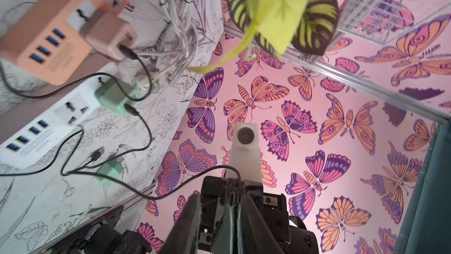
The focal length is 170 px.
Give the two-axis move, ignoring depth, that centers the gripper on the orange power strip at (44, 45). Report lengths in inches. Answer in a sentence. For the TCP to aim directly at the orange power strip at (44, 45), the required in-plane correction is 7.1in to the left and 2.6in up.
Is the white power strip at (39, 122) right of the gripper or left of it? Answer in a sentence. The lateral correction needed for the white power strip at (39, 122) is to the left.
Along the gripper's pointing direction, how far is the fingertip plane from the green adapter at (110, 96) in inches? Answer in a sentence. Looking down the gripper's axis, the fingertips are behind the green adapter at (110, 96) by 6.3in.
Can you see if the green adapter at (110, 96) is left of the fingertips? Reply YES or NO. YES
